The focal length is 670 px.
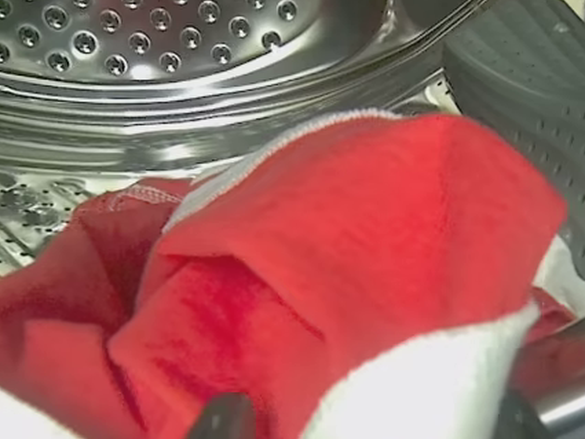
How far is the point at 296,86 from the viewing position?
38.2 cm

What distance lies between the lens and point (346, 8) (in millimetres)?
369

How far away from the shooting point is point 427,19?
36.9cm

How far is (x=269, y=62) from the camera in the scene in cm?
37.6

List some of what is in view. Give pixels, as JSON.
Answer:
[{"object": "red garment", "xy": [339, 247]}]
